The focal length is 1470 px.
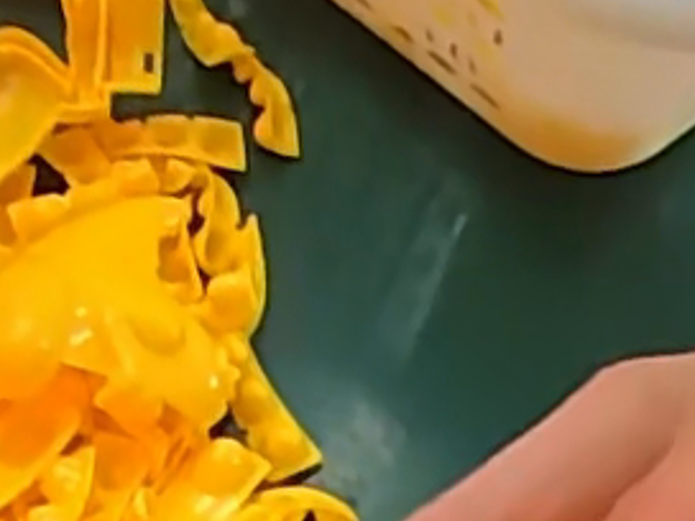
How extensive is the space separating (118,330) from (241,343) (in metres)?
0.034

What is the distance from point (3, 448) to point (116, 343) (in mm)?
28

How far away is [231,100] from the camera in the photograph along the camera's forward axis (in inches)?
13.41

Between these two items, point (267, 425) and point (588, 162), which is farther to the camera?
point (588, 162)

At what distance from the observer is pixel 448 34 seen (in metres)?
0.313

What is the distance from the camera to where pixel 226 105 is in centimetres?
34.2

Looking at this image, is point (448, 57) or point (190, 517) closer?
point (190, 517)

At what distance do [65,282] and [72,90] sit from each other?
6.0 cm

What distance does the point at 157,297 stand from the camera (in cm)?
28.0

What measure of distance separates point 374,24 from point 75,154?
0.077m

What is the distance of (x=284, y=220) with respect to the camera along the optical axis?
0.375 metres

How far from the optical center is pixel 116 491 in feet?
0.868

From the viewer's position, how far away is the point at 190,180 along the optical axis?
31.4cm

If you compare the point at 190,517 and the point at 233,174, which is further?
the point at 233,174

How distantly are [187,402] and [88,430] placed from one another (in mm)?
20

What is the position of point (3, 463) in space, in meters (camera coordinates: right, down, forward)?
(-0.060, 0.035, 0.259)

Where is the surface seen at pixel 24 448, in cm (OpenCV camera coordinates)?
(-5.7, 3.3, 26.0)

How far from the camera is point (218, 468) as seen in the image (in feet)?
0.879

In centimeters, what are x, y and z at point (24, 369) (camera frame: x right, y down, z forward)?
(-5.5, 1.9, 25.3)

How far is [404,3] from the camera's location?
320mm
